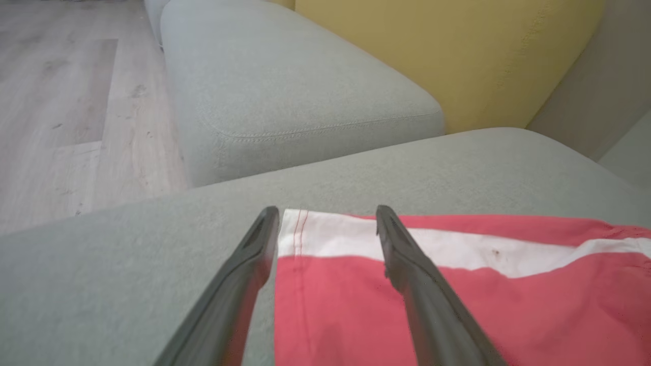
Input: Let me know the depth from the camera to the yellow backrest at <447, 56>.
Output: 60.8 cm.
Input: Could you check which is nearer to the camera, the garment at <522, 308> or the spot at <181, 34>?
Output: The garment at <522, 308>.
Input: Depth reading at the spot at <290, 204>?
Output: 23.7 cm.
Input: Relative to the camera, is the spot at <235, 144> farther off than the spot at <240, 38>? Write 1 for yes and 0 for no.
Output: 0
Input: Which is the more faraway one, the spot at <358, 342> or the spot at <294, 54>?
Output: The spot at <294, 54>.
